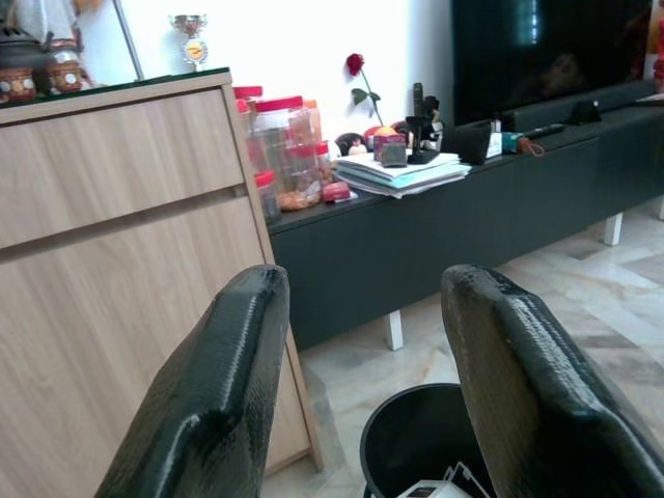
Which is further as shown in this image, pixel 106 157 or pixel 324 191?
pixel 324 191

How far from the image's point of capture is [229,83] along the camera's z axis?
690 millimetres

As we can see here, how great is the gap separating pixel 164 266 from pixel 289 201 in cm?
41.2

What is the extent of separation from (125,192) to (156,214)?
5.8 centimetres

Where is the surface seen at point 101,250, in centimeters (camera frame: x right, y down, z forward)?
(-37.4, 0.5, 67.4)

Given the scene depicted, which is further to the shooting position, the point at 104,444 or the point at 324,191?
the point at 324,191

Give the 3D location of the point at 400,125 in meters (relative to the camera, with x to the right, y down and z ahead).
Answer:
(0.229, -0.415, 1.426)

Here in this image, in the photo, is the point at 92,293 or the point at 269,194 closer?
the point at 92,293

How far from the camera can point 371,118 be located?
1457 mm

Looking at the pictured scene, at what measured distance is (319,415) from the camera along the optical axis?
1173mm

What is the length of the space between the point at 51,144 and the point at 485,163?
3.418 feet

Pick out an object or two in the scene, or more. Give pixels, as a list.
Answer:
- bin (416, 437)

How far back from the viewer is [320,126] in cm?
118.5

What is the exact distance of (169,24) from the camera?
1.113 meters

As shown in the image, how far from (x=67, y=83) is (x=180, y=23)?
0.480 metres

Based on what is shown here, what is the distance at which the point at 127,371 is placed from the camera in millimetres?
748

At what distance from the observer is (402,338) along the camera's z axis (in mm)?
1371

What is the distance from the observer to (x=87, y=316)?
69.4cm
